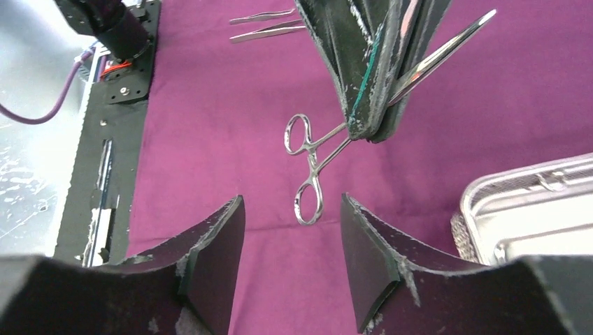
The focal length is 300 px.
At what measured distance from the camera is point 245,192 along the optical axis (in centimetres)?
34.0

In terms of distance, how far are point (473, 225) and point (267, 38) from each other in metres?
0.348

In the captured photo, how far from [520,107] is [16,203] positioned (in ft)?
2.051

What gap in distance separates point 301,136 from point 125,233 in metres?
0.234

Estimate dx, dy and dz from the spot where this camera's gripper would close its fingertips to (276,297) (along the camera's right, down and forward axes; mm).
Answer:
(-16, 108, 141)

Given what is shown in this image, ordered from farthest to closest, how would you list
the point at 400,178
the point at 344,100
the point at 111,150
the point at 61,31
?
the point at 61,31, the point at 111,150, the point at 400,178, the point at 344,100

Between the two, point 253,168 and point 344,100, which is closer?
point 344,100

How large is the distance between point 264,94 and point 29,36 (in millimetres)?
489

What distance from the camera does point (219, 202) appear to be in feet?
1.120

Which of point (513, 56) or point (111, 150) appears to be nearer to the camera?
point (513, 56)

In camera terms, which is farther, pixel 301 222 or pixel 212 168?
pixel 212 168

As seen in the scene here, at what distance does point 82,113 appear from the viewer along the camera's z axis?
1.449 ft

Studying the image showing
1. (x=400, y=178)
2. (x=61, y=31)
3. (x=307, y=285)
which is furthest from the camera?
(x=61, y=31)

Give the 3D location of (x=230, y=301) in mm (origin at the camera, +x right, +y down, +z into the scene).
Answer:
(-24, 50, 112)

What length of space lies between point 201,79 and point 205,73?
11 millimetres

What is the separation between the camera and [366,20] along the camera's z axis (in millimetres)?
117

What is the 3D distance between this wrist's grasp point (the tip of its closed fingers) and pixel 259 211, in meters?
0.184

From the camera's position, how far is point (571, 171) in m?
0.221

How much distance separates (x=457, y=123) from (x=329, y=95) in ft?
0.480

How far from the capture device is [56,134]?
1.429 ft

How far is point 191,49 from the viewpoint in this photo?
0.446m

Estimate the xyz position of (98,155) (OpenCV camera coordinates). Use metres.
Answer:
(-0.262, -0.017, 0.402)

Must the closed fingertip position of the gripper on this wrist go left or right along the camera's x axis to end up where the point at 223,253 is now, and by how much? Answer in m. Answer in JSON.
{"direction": "left", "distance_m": 0.022}

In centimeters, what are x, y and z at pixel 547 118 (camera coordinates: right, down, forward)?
(25.8, -5.2, 30.6)

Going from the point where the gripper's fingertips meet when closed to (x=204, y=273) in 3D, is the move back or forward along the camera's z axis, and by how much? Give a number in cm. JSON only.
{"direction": "back", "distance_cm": 7.0}

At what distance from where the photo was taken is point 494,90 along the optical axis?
12.94 inches

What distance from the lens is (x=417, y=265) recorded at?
0.218 ft
